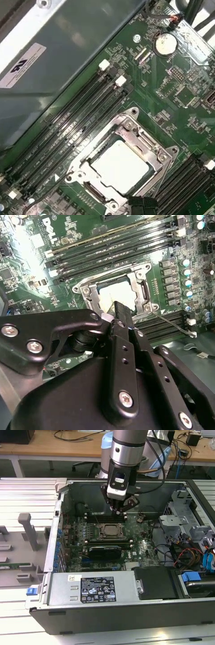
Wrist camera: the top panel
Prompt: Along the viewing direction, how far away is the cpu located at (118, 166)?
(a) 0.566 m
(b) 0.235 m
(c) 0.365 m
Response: b

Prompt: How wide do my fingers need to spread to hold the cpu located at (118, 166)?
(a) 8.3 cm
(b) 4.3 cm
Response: b

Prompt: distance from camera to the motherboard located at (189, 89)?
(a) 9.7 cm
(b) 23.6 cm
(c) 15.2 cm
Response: b

